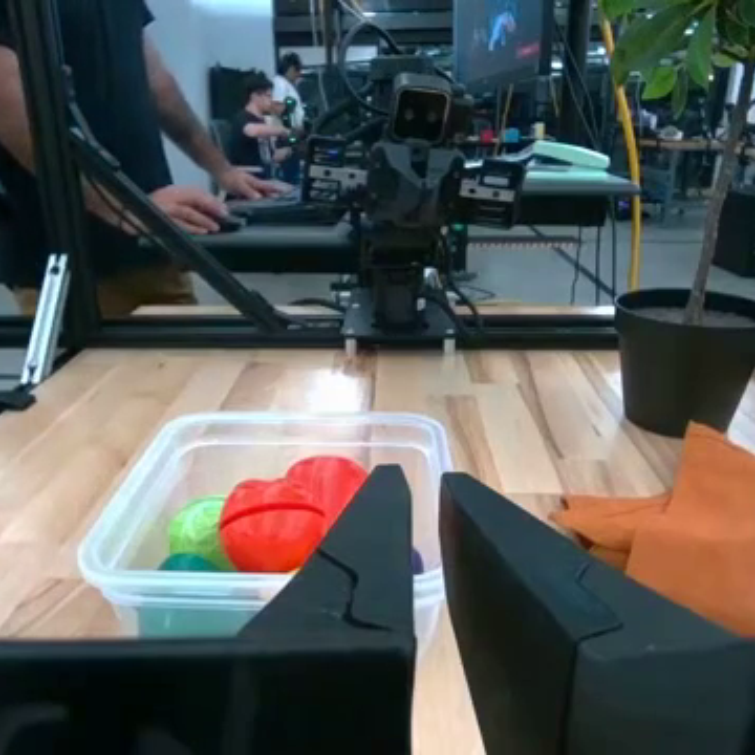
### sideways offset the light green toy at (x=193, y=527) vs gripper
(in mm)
left 93 millimetres

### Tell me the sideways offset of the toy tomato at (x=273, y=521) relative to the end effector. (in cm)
left 4.8 centimetres

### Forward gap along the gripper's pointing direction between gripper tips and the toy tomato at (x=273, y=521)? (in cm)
about 18.5 centimetres

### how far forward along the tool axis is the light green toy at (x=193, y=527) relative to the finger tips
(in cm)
about 21.0 centimetres

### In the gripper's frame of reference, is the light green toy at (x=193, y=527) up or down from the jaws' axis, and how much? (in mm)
down 138 millimetres

